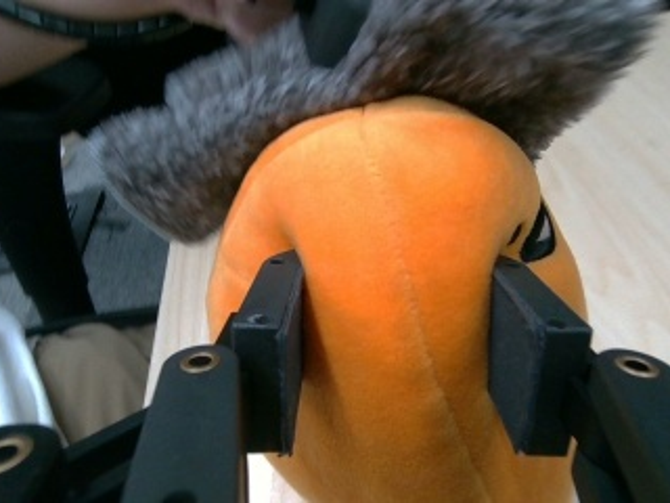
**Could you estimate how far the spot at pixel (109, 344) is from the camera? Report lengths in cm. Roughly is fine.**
Estimated at 32 centimeters.

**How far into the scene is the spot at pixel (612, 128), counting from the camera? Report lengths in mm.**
About 341 millimeters.

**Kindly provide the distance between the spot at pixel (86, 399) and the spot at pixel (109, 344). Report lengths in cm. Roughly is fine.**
~4 centimeters

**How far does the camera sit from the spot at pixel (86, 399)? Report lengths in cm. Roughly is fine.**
I'd estimate 30 centimeters.

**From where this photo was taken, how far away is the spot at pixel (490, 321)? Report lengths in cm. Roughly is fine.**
Approximately 8 centimeters.

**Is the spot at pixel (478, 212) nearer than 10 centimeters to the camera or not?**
Yes

